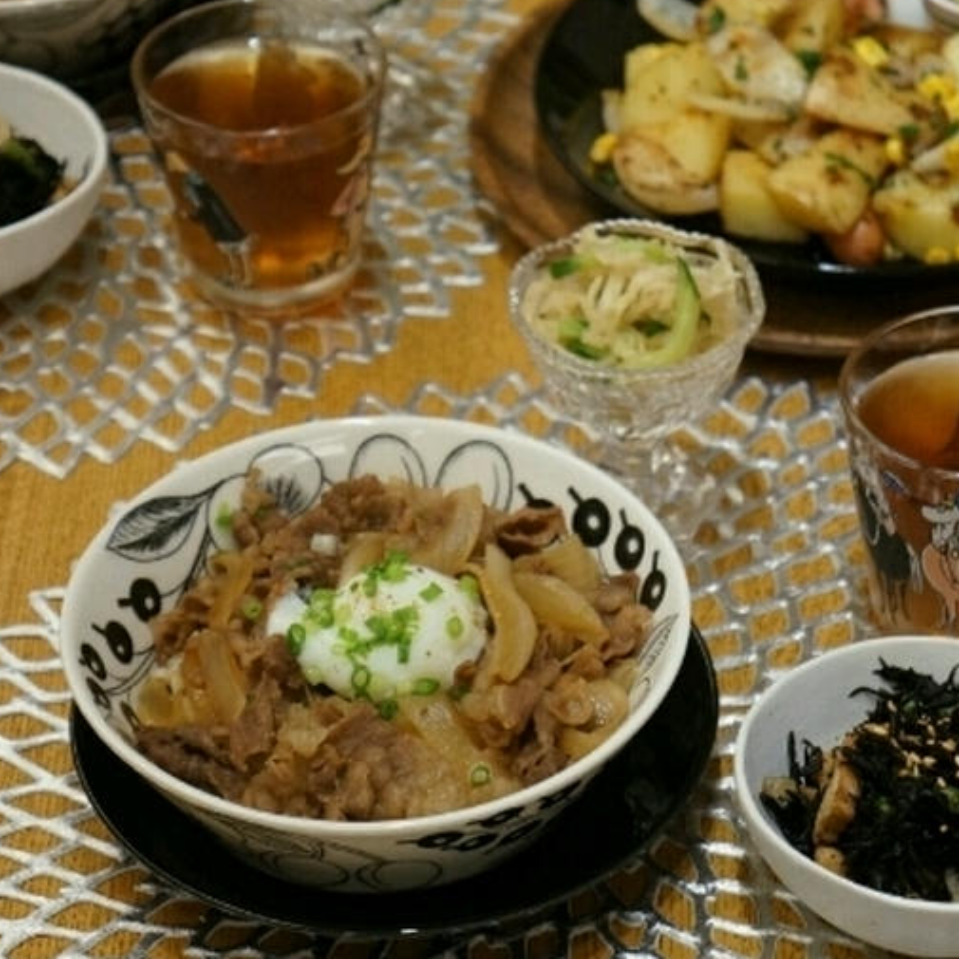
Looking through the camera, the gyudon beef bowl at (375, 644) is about 847 millimeters away.
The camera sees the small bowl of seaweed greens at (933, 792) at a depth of 816 millimeters.
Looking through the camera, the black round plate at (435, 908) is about 823 millimeters away.
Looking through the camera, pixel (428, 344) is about 1074 millimeters away.
